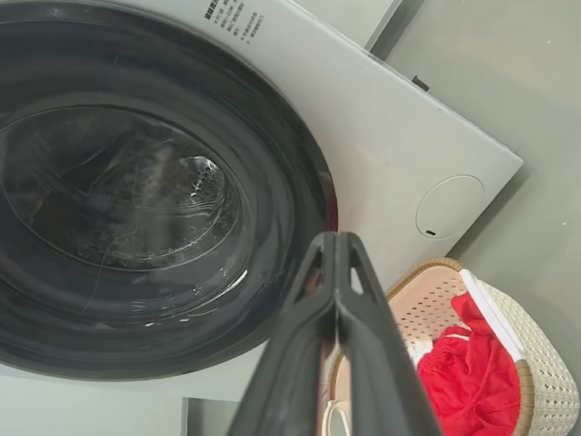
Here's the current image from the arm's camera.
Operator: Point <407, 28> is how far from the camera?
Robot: From the viewpoint of this photo, point <407, 28> is 1034 mm away.
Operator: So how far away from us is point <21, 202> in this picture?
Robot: Judging by eye, point <21, 202> is 474 mm from the camera.
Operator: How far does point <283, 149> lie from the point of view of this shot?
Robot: Point <283, 149> appears at a camera distance of 422 mm.
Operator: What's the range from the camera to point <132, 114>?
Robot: In this image, the depth of point <132, 114> is roughly 443 mm.
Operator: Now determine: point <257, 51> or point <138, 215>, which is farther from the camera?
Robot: Of point <257, 51> and point <138, 215>, the camera is farther from point <138, 215>.
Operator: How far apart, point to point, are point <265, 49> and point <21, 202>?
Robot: Measured in 3D, the distance from point <265, 49> to point <21, 202> is 320 mm.
